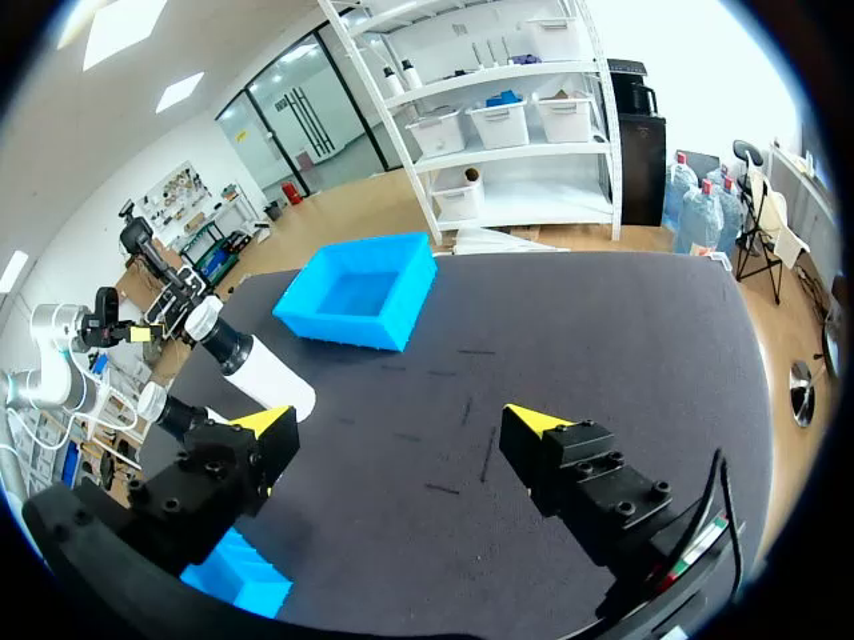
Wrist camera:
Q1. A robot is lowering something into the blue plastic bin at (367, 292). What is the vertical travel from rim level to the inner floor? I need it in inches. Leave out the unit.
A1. 2.6

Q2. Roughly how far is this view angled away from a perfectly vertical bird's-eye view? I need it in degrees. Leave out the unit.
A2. 44

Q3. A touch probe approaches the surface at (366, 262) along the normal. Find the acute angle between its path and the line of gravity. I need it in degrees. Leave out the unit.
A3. 85

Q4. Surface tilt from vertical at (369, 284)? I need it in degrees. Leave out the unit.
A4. 88

